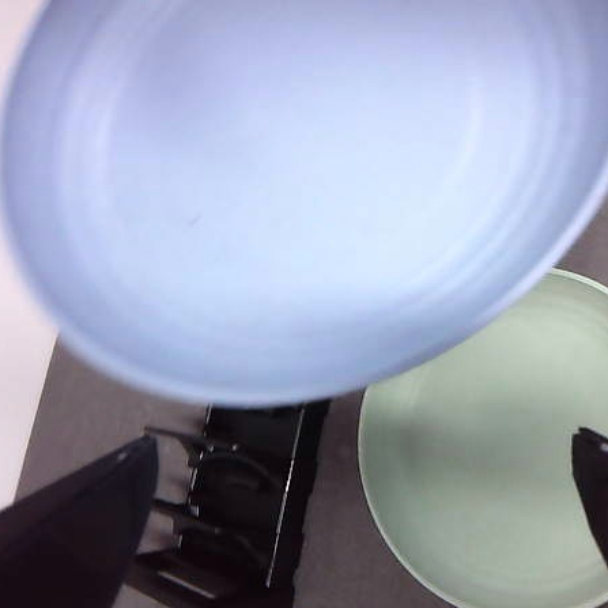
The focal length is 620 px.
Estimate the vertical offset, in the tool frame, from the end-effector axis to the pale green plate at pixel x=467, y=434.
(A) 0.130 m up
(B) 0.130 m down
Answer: (B)
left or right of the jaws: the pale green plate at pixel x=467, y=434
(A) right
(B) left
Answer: (A)
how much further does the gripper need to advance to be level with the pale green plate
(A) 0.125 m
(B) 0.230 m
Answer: (B)
